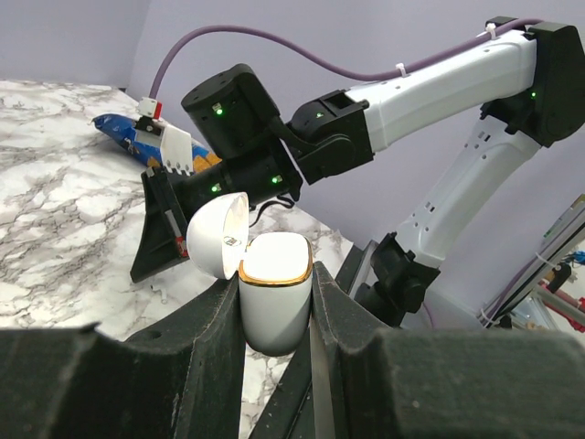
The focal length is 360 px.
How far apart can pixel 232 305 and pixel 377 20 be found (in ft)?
2.45

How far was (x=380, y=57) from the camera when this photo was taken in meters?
0.71

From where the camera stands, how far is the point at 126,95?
877 mm

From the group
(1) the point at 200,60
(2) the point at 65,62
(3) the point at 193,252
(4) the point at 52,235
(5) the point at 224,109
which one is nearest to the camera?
(3) the point at 193,252

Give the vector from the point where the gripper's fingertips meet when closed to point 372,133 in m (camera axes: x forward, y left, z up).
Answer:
(0.191, -0.080, 0.105)

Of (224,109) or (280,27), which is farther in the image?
(280,27)

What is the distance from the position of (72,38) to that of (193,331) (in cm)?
88.5

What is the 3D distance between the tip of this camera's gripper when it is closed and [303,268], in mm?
43

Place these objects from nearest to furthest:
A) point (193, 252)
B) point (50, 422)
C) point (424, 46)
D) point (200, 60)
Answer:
point (50, 422) → point (193, 252) → point (424, 46) → point (200, 60)

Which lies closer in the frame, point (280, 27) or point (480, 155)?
point (480, 155)

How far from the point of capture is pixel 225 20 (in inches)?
31.39

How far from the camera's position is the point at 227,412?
92 mm

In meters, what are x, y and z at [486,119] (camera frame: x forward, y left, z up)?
(0.414, -0.223, 0.122)

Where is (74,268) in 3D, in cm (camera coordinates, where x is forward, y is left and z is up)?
(38.6, 24.0, -4.9)

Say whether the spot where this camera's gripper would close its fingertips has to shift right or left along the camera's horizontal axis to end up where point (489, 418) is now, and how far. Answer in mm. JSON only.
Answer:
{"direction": "right", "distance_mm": 22}

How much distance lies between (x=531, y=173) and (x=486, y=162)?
35.5cm

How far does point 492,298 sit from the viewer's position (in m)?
0.77

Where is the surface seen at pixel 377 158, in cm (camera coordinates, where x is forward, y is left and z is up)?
(77.2, -17.7, 14.0)

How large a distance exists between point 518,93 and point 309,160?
0.24 m

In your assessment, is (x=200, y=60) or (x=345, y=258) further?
(x=200, y=60)

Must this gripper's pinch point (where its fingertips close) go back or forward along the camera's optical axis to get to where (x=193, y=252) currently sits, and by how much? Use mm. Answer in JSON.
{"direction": "back", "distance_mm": 43}

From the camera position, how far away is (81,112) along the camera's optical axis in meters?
0.69

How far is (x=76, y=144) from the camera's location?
23.21 inches

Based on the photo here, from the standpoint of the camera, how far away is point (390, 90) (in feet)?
1.11

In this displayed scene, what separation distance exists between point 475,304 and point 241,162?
67.7 centimetres

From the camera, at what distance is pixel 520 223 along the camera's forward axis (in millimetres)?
708

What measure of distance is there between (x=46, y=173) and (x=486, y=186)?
577mm
